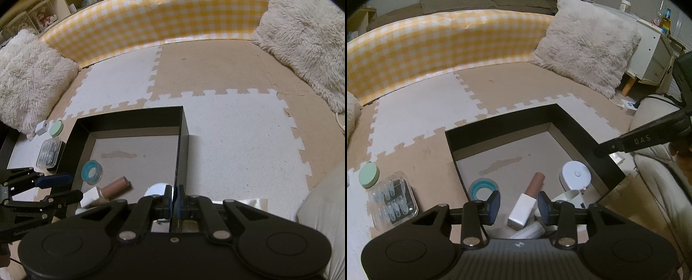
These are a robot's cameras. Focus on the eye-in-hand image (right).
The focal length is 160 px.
<question>What depth would a depth sensor at the camera report for the round white lidded container at (575, 175) in centimeters? Return JSON.</question>
<answer>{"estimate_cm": 24.2}</answer>
<question>What depth would a depth sensor at the camera report for pixel (513, 259) in centimeters? Return JSON.</question>
<answer>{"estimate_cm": 5.1}</answer>
<question>What depth would a depth sensor at the camera report for the black open cardboard box at (575, 127) in centimeters? Return JSON.</question>
<answer>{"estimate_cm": 25.3}</answer>
<question>What depth would a depth sensor at the camera report for the teal core at (483, 187) in centimeters? Return JSON.</question>
<answer>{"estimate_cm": 22.3}</answer>
<question>What depth would a depth sensor at the camera report for the white-capped pinkish-brown cosmetic tube at (527, 201) in centimeters? Return JSON.</question>
<answer>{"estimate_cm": 19.2}</answer>
<question>What depth would a depth sensor at the camera report for pixel (569, 181) in centimeters? Return JSON.</question>
<answer>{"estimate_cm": 23.4}</answer>
<question>Quick one: depth of pixel (582, 97) in centimeters? Return JSON.</question>
<answer>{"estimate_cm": 45.4}</answer>
<question>Say the depth of pixel (390, 212). Report lengths in centimeters. Return JSON.</question>
<answer>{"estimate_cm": 14.3}</answer>
